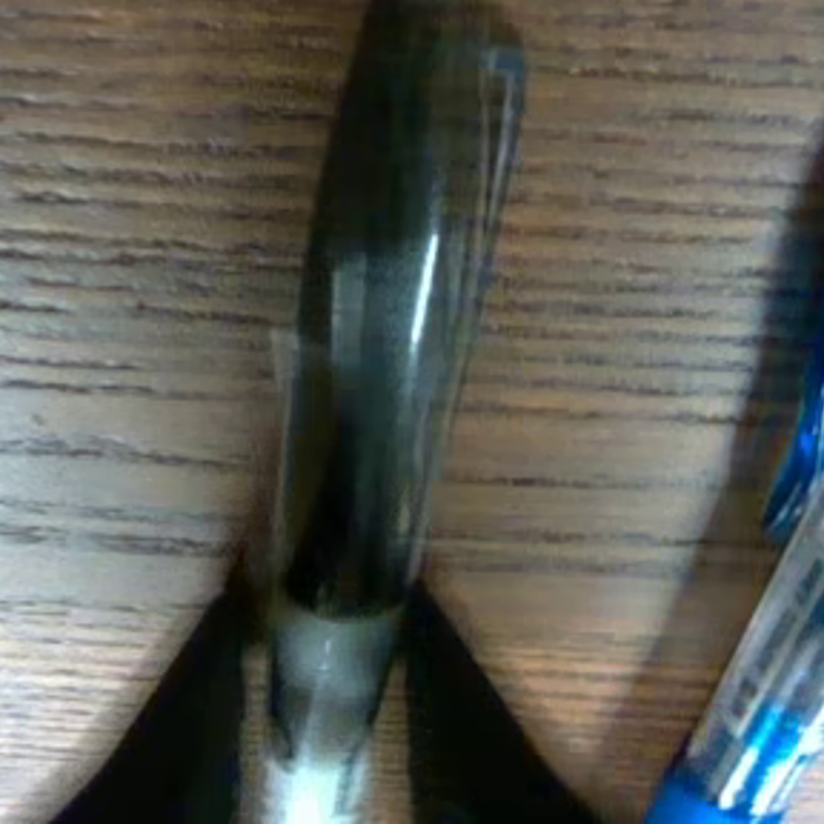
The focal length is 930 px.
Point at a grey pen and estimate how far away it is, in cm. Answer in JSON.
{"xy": [427, 121], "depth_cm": 6.4}
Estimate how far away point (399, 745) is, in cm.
10.2
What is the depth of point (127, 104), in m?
0.068
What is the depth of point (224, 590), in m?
0.095
